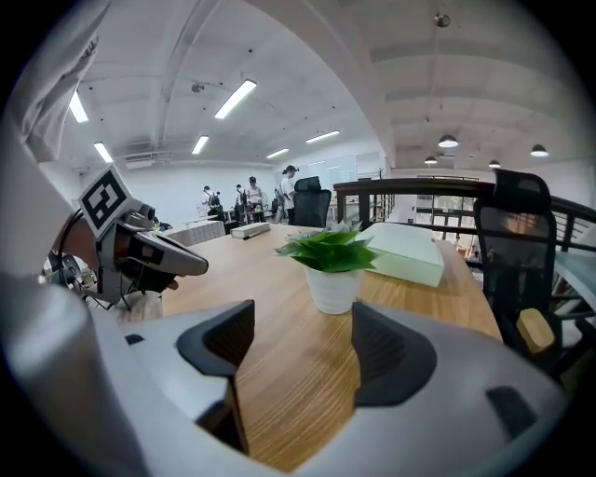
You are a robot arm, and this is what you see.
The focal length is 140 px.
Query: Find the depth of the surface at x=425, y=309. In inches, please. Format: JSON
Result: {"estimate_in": 7.4}
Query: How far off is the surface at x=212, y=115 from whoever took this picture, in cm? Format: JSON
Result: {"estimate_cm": 278.6}
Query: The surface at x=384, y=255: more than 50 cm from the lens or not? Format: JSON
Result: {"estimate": false}
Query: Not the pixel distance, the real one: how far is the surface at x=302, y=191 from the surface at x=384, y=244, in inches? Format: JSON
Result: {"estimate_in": 57.6}
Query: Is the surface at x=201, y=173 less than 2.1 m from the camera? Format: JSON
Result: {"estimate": false}
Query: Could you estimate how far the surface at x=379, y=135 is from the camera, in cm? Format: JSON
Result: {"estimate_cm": 237.8}
